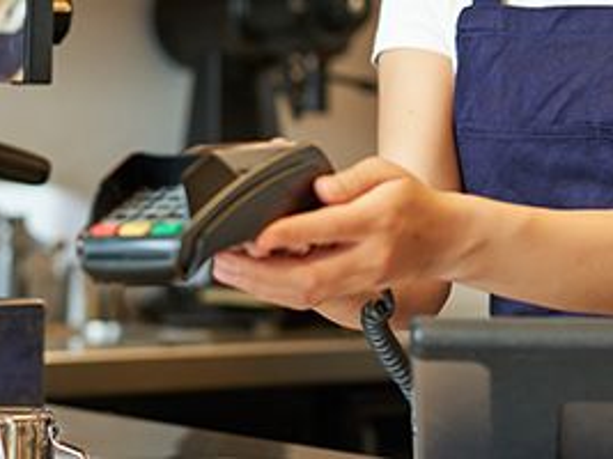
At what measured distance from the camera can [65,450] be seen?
123 centimetres

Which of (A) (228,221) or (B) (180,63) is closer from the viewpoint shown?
(A) (228,221)

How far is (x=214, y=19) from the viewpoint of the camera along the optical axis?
12.3ft

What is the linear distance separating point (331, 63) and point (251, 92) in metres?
0.32

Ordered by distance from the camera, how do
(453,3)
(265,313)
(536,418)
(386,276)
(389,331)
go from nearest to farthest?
(536,418) < (386,276) < (389,331) < (453,3) < (265,313)

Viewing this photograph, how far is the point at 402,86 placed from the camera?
66.7 inches

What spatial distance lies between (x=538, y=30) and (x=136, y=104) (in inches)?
87.5

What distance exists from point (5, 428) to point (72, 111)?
2.59m

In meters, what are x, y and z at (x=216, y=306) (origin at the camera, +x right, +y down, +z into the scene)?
(-0.15, 0.13, 3.69)

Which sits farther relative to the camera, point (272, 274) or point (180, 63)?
point (180, 63)

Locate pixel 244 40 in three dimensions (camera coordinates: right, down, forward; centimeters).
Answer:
(-11, -33, 370)

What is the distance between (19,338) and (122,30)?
2.25 metres

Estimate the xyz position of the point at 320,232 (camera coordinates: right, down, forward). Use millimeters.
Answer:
(7, 2, 1034)

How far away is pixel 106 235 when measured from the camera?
100 cm

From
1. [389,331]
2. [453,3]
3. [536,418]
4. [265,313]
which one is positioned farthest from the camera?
[265,313]

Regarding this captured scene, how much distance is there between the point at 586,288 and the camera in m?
1.27

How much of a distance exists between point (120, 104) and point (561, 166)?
7.34 feet

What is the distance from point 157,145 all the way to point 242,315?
1.36ft

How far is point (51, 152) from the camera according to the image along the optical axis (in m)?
3.75

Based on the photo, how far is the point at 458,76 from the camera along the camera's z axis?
5.58 feet

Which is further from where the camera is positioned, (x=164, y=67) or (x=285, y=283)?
(x=164, y=67)

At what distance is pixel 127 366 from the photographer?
3.08m

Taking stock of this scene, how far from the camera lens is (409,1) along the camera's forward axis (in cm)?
173
